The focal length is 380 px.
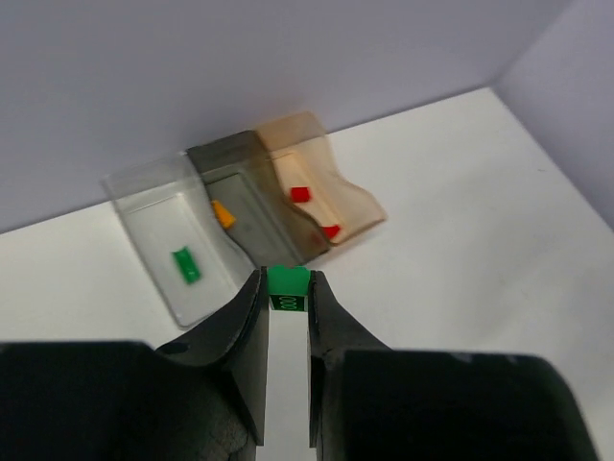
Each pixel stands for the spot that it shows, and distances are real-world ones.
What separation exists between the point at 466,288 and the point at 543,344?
0.124 m

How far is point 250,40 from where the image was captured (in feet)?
1.015

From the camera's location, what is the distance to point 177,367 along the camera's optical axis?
0.043 meters

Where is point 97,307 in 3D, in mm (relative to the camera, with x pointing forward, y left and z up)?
(346, 194, -70)

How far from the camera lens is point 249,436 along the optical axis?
82 millimetres

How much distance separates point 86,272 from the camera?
357 mm

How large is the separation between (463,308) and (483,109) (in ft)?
1.321

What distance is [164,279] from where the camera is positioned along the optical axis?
37.6cm

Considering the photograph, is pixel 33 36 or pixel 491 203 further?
pixel 491 203

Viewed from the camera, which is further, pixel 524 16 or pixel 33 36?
pixel 524 16

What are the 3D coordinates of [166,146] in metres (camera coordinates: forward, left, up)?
(0.370, 0.138, 0.085)

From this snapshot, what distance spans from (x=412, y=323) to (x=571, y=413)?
429 mm

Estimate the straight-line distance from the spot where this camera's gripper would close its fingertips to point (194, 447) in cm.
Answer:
9.7

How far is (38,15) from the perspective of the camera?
0.211 meters

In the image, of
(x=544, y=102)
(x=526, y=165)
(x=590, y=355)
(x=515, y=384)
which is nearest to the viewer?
(x=515, y=384)

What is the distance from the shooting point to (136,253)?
0.379m

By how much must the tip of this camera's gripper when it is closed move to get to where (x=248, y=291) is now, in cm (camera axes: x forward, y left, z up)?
(-3.3, 1.2, 0.0)

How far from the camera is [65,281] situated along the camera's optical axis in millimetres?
347

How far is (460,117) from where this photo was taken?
64.7 centimetres

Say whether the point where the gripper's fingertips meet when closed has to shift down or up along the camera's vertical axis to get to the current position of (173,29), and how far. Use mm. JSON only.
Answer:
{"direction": "up", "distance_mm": 161}

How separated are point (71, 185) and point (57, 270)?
81mm

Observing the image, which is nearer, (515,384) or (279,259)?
(515,384)

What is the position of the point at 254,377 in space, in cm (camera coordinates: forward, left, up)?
(9.0, 1.2, -3.5)

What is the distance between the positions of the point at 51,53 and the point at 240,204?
0.236 meters

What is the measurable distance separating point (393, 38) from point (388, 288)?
0.285 metres

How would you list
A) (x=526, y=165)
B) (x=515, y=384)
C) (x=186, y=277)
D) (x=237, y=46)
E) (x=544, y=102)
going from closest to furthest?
(x=515, y=384)
(x=237, y=46)
(x=186, y=277)
(x=526, y=165)
(x=544, y=102)

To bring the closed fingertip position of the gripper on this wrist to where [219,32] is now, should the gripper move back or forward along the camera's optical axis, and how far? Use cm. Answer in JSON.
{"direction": "forward", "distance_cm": 13.6}
